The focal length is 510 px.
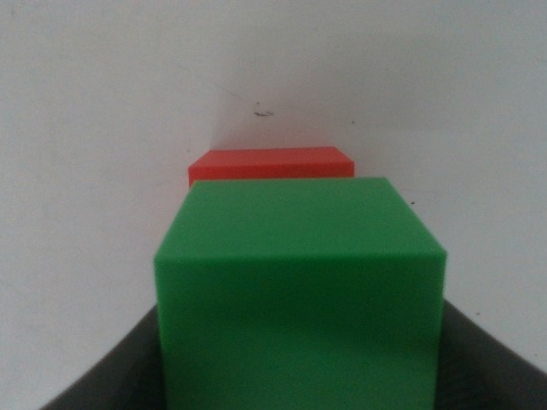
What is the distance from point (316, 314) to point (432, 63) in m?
0.127

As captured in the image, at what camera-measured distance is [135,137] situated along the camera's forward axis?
19.7 cm

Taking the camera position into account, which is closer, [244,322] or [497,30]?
[244,322]

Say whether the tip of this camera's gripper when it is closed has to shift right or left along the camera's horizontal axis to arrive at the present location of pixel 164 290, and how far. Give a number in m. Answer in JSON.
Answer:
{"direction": "left", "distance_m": 0.028}

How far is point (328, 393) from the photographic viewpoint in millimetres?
105

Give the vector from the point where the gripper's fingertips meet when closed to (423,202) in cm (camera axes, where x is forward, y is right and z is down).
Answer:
(8.3, 5.1, -3.0)

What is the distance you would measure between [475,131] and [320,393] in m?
0.131

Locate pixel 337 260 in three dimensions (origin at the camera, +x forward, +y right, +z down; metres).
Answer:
(0.098, 0.012, 0.011)

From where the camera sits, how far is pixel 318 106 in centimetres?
19.4

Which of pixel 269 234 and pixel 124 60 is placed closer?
pixel 269 234

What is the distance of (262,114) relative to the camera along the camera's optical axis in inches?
7.66

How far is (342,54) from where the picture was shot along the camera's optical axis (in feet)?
0.623

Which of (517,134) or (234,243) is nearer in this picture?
(234,243)

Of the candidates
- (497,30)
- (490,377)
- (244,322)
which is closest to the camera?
(490,377)

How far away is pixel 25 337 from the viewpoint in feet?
0.701

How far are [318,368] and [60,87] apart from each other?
0.480 ft

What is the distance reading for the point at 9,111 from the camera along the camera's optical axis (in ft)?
0.640

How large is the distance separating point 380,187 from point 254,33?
0.265ft

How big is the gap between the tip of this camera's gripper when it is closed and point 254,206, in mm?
33

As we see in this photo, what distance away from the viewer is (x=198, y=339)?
10.0cm

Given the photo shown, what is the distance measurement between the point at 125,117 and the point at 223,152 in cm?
3.8

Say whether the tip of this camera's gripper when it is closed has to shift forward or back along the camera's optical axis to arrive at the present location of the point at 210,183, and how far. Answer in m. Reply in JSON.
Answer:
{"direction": "forward", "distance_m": 0.034}

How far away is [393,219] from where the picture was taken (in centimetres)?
11.3

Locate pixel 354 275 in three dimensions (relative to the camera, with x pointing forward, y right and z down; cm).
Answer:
(9.9, 1.6, 1.4)

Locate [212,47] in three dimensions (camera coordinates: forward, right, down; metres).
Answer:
(0.190, -0.022, -0.058)

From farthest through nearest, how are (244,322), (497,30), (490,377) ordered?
(497,30)
(244,322)
(490,377)

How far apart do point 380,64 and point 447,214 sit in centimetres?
6.4
